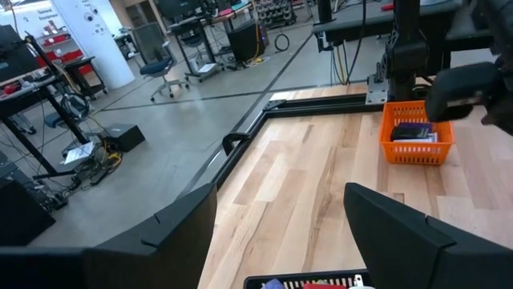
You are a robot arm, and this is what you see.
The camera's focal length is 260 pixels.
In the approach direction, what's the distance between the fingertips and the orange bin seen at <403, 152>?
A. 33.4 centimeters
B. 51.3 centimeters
A
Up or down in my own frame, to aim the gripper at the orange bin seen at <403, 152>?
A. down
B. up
A
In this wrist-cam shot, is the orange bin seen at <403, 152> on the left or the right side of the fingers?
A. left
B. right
B
